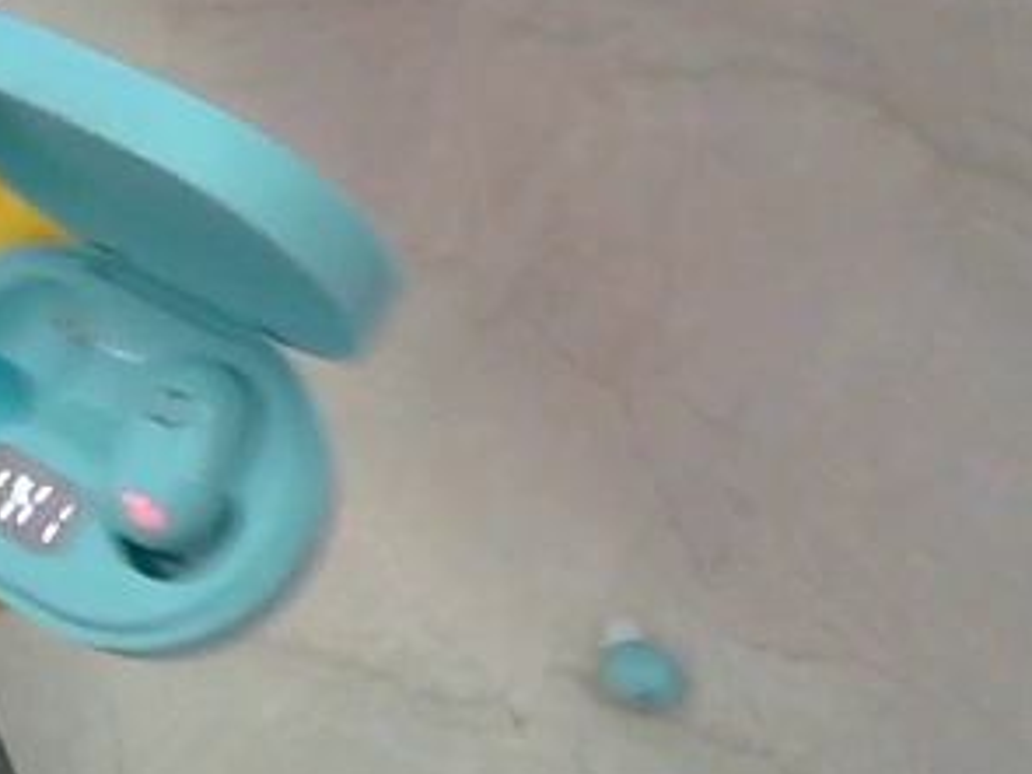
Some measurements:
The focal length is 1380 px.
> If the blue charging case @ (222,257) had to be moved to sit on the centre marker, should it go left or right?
right
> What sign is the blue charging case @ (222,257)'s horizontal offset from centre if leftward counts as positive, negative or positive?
positive
